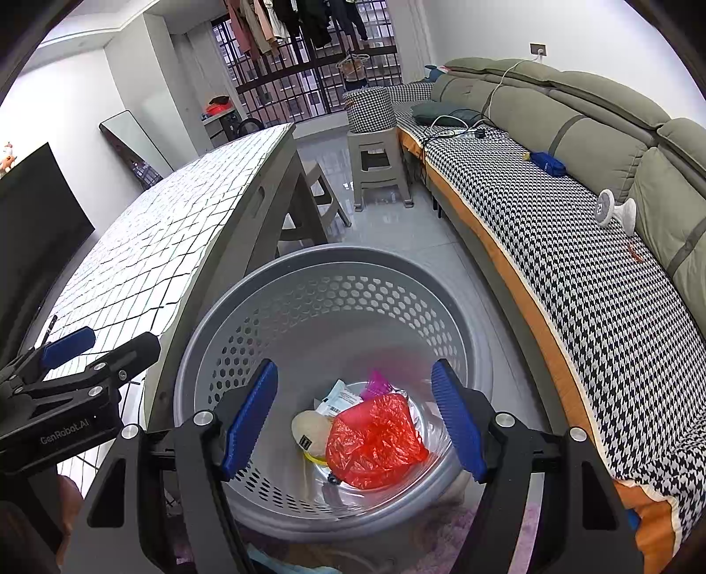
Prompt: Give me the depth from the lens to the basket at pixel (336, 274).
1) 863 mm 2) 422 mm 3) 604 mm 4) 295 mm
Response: 4

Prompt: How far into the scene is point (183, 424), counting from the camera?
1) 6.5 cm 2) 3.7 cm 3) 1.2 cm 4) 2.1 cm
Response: 1

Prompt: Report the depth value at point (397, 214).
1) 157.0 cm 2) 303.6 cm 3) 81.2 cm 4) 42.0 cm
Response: 1

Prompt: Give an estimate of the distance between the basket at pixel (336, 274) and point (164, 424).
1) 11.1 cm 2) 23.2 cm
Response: 2

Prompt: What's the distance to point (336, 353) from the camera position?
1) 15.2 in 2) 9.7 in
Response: 1

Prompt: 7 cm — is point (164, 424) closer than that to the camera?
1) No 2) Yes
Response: 1

